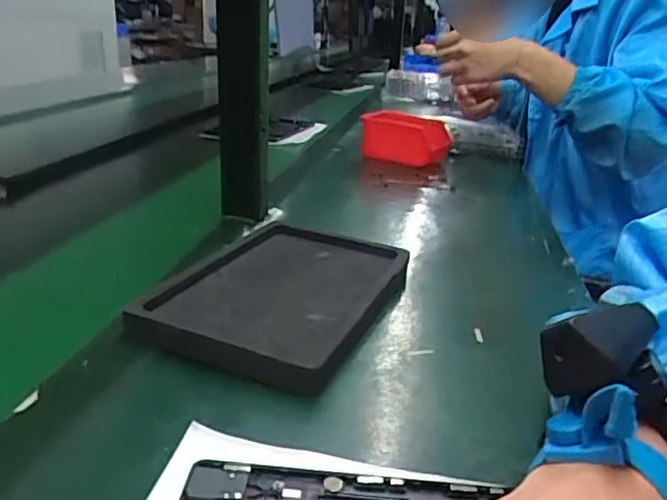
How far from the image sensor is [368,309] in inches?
18.56

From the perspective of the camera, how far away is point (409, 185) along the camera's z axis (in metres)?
0.88

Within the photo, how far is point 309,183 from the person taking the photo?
885mm

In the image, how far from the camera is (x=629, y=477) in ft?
0.77

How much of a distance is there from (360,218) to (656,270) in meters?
0.47

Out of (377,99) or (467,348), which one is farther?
(377,99)

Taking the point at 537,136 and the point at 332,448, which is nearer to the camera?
the point at 332,448

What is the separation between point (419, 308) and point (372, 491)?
0.725 ft

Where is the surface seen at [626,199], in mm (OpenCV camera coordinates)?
(448, -77, 917)

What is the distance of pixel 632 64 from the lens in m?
0.80

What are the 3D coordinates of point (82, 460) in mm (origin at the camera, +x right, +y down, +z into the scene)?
(-136, 114, 325)

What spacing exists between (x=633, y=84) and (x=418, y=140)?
34.3 centimetres

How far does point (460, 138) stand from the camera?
1074 millimetres

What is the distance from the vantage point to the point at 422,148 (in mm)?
1014

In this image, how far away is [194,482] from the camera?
311 millimetres

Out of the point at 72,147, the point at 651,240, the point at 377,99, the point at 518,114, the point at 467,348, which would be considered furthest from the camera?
the point at 377,99

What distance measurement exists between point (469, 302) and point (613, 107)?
411 millimetres

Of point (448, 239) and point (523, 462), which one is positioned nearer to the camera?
point (523, 462)

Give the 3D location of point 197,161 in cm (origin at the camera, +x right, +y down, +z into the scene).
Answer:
(-27.5, -18.0, 121.5)

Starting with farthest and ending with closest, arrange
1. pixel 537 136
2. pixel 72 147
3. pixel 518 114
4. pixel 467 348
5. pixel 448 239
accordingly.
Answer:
pixel 72 147 > pixel 518 114 > pixel 537 136 > pixel 448 239 > pixel 467 348

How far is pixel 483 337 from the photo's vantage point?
1.577 feet

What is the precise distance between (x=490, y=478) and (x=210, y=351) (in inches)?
7.75
